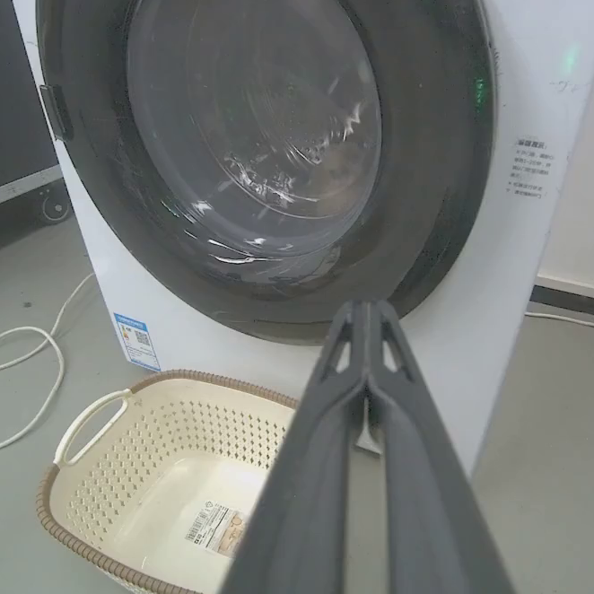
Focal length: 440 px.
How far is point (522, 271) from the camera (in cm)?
41.1
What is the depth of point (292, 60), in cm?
42.8
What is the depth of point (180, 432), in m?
0.639
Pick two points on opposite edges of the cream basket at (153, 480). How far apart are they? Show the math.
Physical size ≈ 25.4 cm
Edges: (112, 578), (199, 372)
Size in the image = √((199 - 112)² + (578 - 372)²) = 224 px
